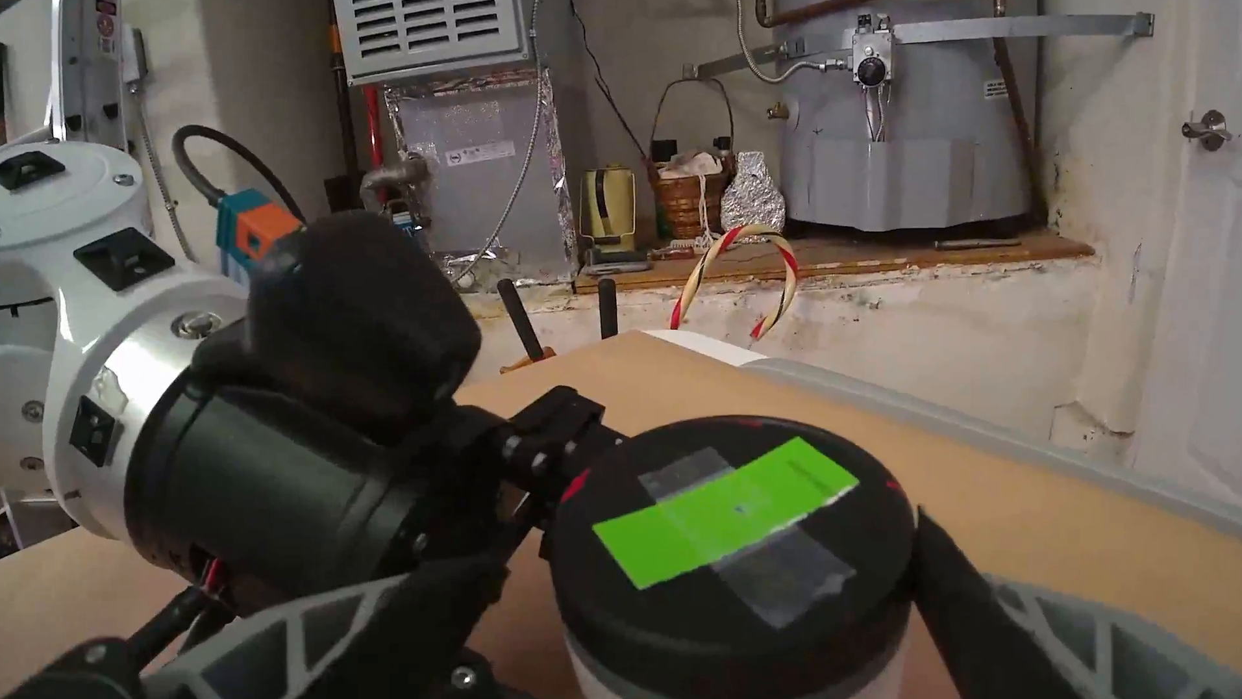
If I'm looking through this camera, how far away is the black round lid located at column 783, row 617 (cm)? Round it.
10 cm
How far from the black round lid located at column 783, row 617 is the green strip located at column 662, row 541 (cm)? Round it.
3 cm
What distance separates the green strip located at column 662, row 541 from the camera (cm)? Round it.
12 cm
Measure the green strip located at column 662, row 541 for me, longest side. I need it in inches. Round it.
2 in
